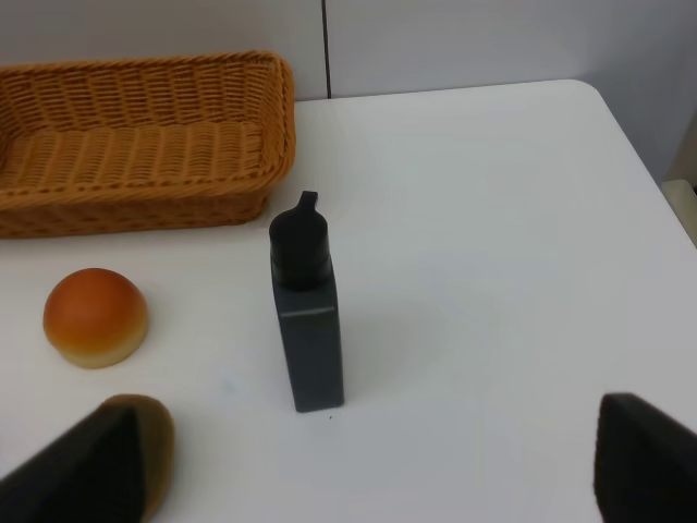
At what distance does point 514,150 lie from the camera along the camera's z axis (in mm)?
622

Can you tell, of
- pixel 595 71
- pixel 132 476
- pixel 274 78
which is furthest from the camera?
pixel 595 71

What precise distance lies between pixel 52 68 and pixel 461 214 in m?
0.398

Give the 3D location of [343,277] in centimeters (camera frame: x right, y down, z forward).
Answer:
(-0.6, 1.1, 51.4)

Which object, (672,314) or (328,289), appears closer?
(328,289)

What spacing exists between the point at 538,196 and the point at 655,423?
0.499 m

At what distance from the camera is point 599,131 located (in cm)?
63.8

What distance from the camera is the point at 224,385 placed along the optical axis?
0.448 metres

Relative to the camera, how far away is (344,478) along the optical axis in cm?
40.0

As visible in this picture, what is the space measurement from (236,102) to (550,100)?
31.6cm

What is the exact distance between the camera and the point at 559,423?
0.422m

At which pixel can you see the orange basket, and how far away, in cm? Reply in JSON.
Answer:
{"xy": [143, 143], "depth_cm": 63.8}

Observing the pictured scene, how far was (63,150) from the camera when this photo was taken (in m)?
0.631

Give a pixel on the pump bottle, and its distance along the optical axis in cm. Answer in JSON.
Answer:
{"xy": [307, 328], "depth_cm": 36.4}

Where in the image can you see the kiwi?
[147,447]

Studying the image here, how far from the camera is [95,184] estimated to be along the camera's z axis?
500 millimetres

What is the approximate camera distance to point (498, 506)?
15.19 inches

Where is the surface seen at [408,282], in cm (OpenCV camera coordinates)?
(4.4, 1.5, 50.9)

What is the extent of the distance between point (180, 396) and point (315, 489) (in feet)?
0.373

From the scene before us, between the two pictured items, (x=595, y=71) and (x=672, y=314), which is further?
(x=595, y=71)
